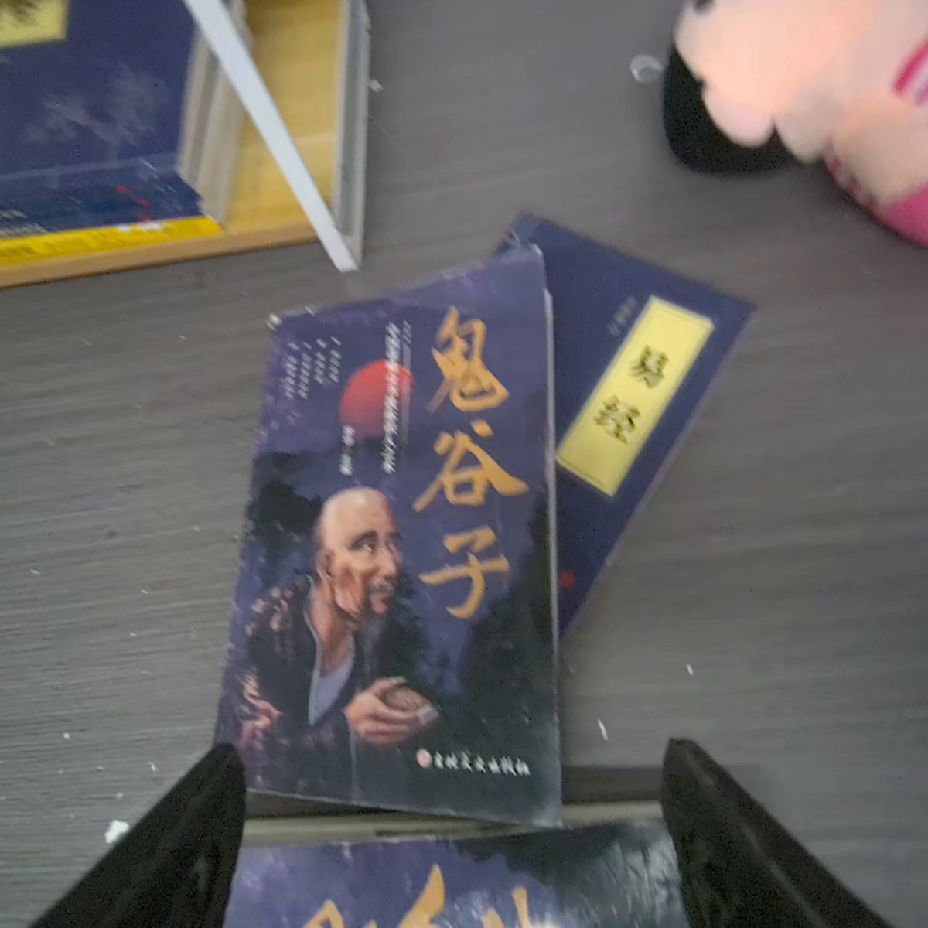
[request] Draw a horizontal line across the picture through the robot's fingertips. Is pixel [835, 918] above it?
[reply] No.
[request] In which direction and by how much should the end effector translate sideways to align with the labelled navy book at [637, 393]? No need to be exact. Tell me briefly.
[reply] Roughly 0.09 meters right for the labelled navy book at [637, 393].
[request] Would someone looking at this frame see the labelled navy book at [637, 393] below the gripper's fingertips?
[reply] No.
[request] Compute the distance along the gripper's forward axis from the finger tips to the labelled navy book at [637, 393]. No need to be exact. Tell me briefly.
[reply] Roughly 0.17 meters.
